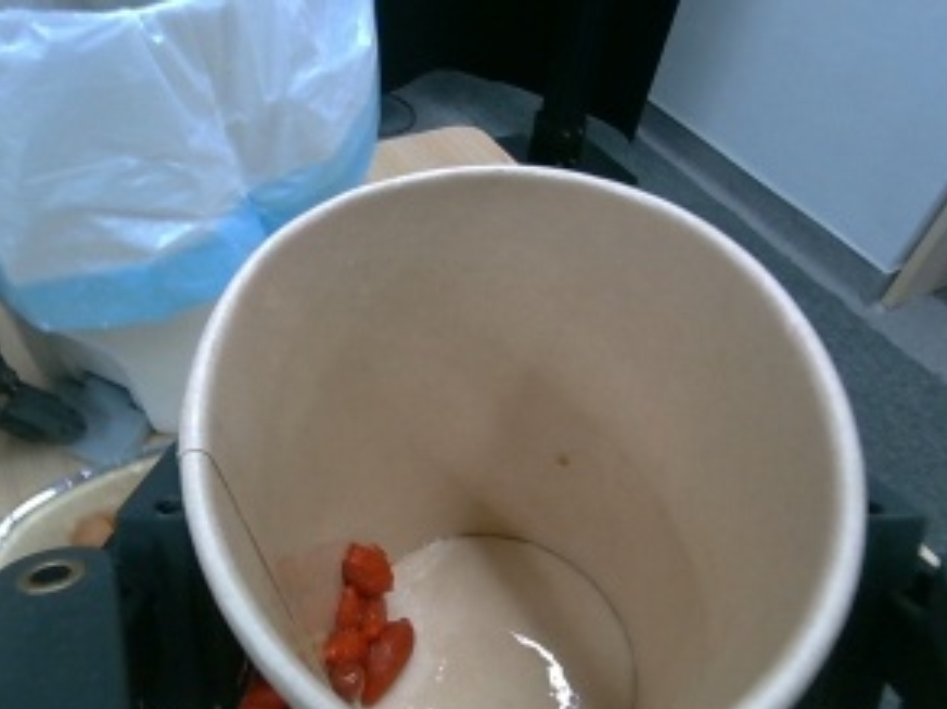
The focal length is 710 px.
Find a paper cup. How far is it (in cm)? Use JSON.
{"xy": [515, 388], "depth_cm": 12.9}
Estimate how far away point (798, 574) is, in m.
0.07
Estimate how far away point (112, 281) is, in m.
0.29
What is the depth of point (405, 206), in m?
0.09
